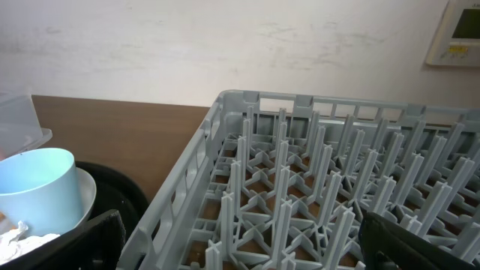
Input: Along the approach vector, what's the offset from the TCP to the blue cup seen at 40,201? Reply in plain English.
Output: Along the gripper's pointing direction, the blue cup seen at 40,201 lies ahead of the fingertips by 9.5 cm.
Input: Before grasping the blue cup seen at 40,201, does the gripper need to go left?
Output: yes
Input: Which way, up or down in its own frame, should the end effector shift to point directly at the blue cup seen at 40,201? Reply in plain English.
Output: For pointing at the blue cup seen at 40,201, the required vertical shift in the gripper's frame is down.
